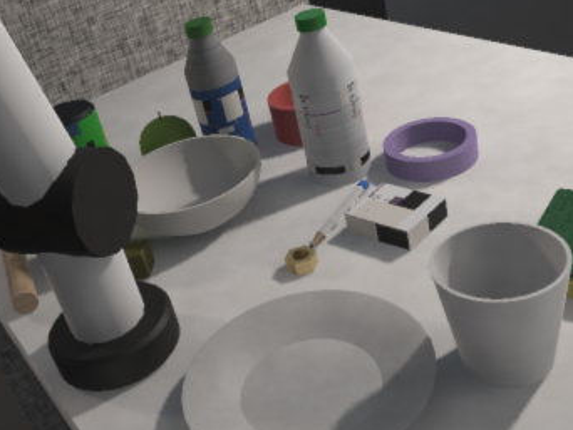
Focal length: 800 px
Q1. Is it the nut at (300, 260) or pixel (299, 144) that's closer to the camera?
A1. The nut at (300, 260) sits closer.

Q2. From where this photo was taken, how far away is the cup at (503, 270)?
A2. 59.1 centimeters, roughly.

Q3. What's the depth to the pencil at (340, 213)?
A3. Its depth is about 78.1 centimeters.

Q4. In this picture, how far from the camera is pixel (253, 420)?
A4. Depth: 57.8 centimeters.

